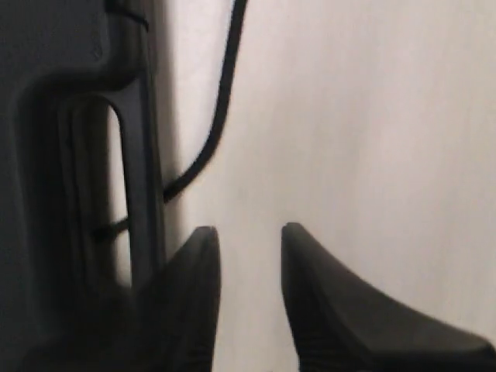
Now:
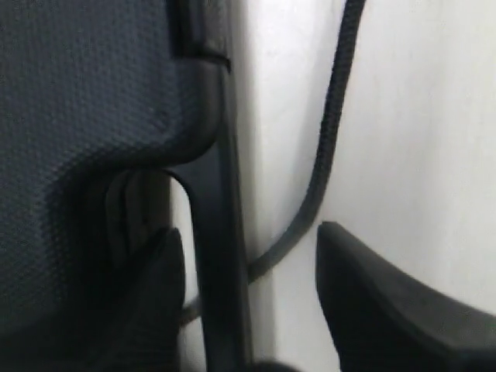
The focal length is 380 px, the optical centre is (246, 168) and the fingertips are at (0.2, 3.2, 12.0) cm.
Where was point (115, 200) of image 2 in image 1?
[64, 119]
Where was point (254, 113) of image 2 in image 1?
[172, 73]
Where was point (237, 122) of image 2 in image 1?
[157, 77]
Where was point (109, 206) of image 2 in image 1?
[61, 122]
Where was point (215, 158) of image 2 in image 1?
[137, 93]
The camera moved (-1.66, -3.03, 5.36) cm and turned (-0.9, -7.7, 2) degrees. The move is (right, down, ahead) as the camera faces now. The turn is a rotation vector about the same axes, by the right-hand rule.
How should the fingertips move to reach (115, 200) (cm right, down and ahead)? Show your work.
Same point in image 1: (64, 119)
Lens distortion: small
Corrected for the turn = (64, 119) rotated by (0.9, 7.7, -2) degrees = (121, 121)
Shift in y = 121 - 200 = -79 px
Pixels from centre = 121 - 168 = -47 px
Depth = (focal length * move down - pixels from centre * move ahead) / shift = (380 * (-3.03) - (-47) * 5.36) / (-79) = (-1151.4 - (-251.92)) / (-79) = -899.48 / (-79) = 11.4 cm
Right of the camera = (x - centre x) * depth / focal length = (115 - 246) * 11.4 / 380 = -3.9 cm
Down from the camera = (y - centre y) * depth / focal length = (200 - 168) * 11.4 / 380 = 1.0 cm
From the fingertips = (right, down, depth) - fingertips = (-3.9, 1.0, 11.4) - (0.2, 3.2, 12.0) = (-4.1, -2.2, -0.6) cm
Would the fingertips close on that exact spot? no
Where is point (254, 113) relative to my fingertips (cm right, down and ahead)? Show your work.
Same point in image 1: (172, 73)
Lens distortion: small
Corrected for the turn = (172, 73) rotated by (0.9, 7.7, -2) degrees = (220, 70)
Shift in y = 70 - 113 = -43 px
Pixels from centre = 70 - 168 = -98 px
Depth = (focal length * move down - pixels from centre * move ahead) / shift = (380 * (-3.03) - (-98) * 5.36) / (-43) = (-1151.4 - (-525.28)) / (-43) = -626.12 / (-43) = 14.6 cm
Right of the camera = (x - centre x) * depth / focal length = (254 - 246) * 14.6 / 380 = 0.3 cm
Down from the camera = (y - centre y) * depth / focal length = (113 - 168) * 14.6 / 380 = -2.1 cm
From the fingertips = (right, down, depth) - fingertips = (0.3, -2.1, 14.6) - (0.2, 3.2, 12.0) = (0.1, -5.3, 2.6) cm
Would the fingertips close on that exact spot? no
